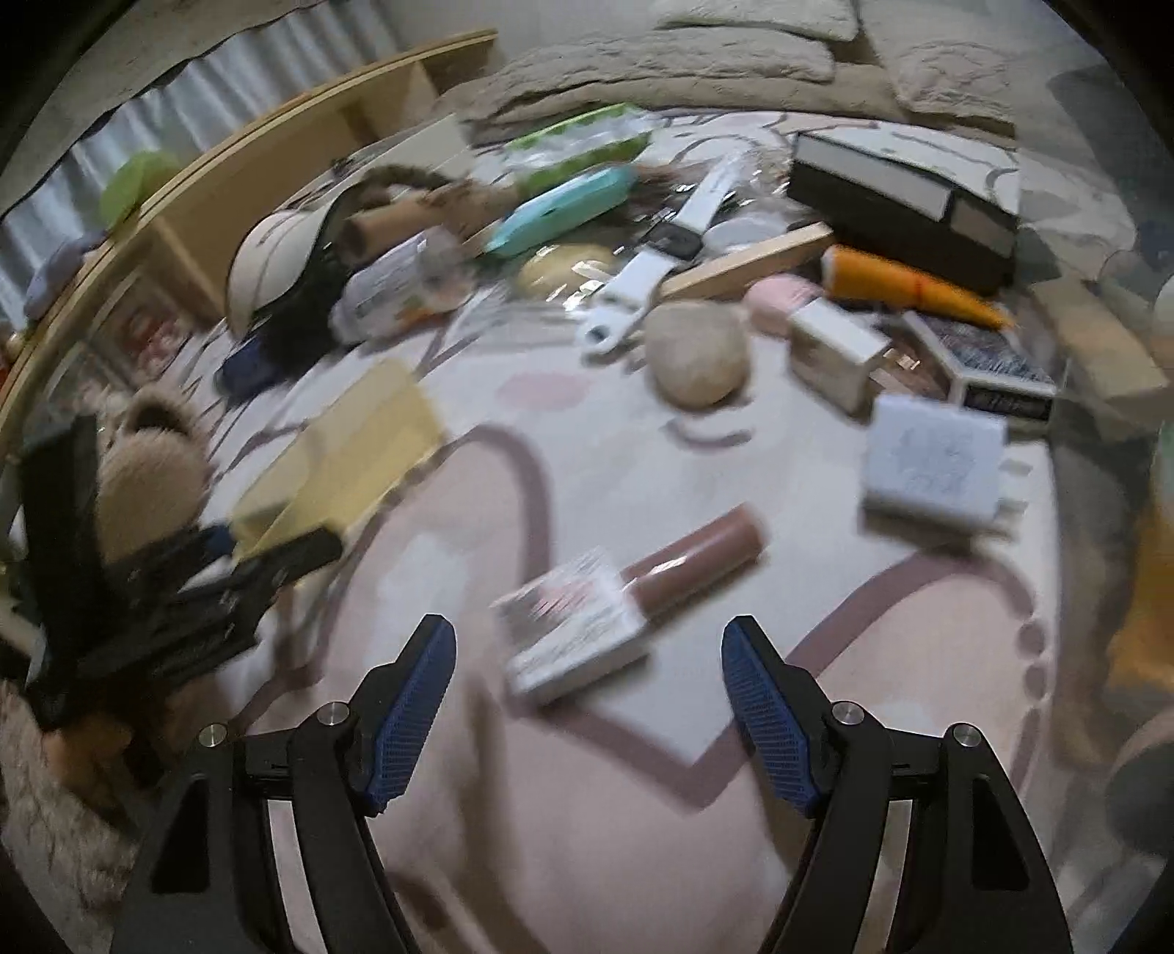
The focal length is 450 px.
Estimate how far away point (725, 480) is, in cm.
15.8
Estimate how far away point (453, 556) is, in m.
0.17
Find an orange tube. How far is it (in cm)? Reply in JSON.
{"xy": [853, 276], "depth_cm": 15.2}
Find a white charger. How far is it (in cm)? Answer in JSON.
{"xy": [935, 465], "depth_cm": 10.6}
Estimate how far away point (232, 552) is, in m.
0.18
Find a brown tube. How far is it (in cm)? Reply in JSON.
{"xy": [666, 577], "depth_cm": 12.9}
